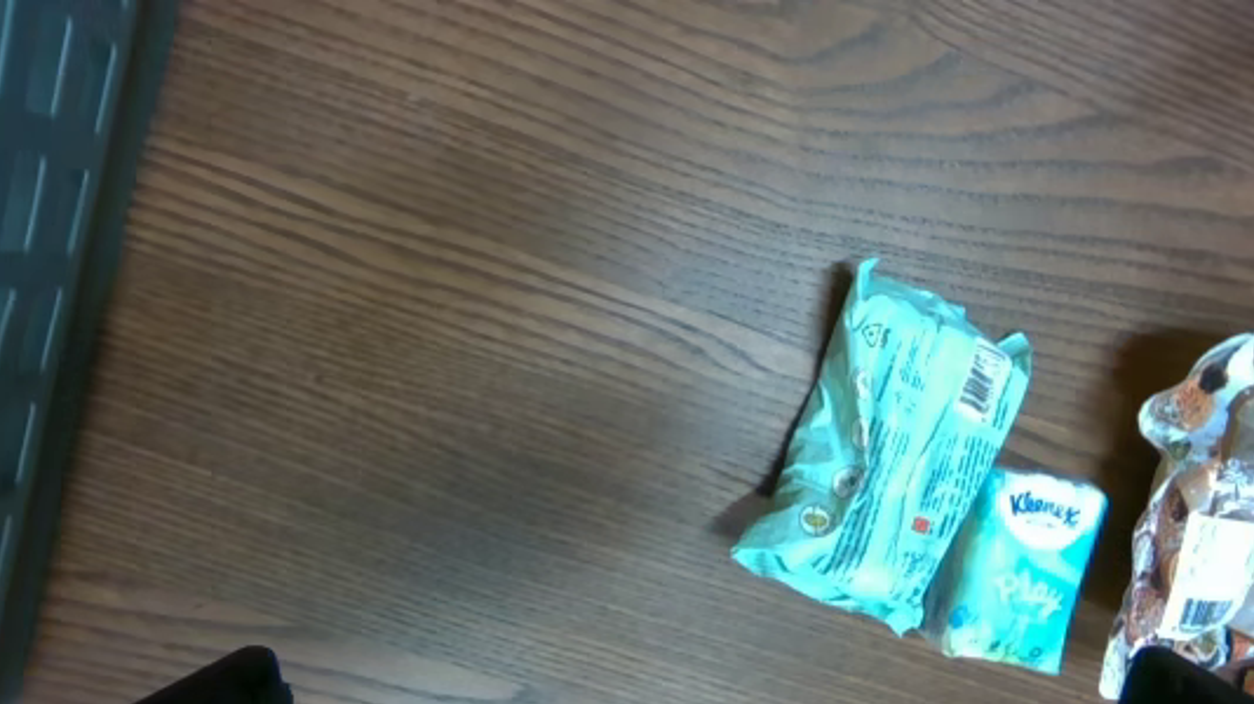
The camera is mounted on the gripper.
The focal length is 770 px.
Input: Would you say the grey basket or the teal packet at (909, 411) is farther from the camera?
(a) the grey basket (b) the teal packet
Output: b
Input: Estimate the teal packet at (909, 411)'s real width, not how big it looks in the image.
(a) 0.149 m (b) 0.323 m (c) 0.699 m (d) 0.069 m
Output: d
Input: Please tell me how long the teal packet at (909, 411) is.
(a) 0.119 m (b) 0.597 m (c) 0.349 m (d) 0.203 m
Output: a
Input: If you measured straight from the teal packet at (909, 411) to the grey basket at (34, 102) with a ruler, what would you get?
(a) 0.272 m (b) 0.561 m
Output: a
